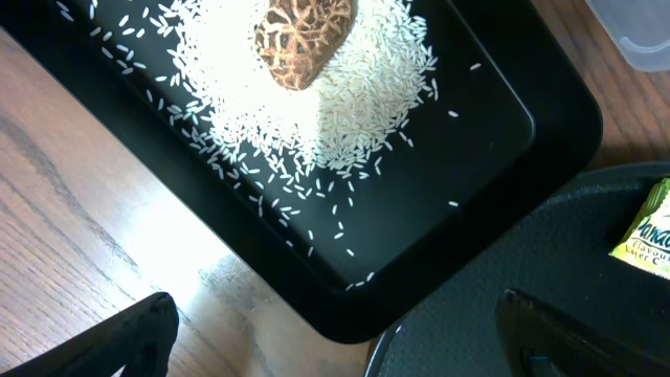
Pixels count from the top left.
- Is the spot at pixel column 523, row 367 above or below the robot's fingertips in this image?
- Below
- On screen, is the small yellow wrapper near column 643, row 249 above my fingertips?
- Yes
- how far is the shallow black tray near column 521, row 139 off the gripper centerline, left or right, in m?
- 0.115 m right
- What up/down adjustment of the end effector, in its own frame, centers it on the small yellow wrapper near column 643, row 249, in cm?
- 5.9 cm down
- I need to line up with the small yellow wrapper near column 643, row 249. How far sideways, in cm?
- 19.8 cm right
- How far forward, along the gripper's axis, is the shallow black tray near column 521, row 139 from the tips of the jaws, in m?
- Approximately 0.132 m
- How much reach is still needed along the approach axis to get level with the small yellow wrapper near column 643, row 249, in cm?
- Approximately 10.8 cm
